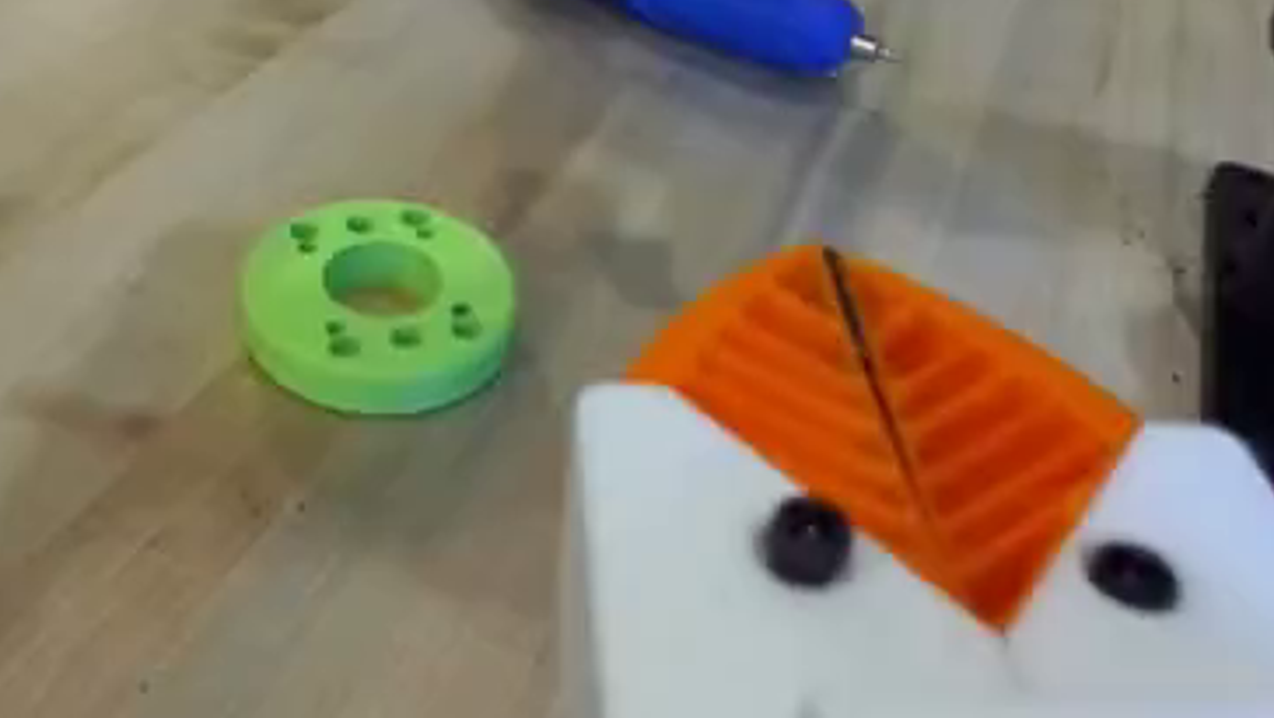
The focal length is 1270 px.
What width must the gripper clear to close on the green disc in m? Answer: Approximately 0.084 metres
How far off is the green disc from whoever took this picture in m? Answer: Approximately 0.430 metres
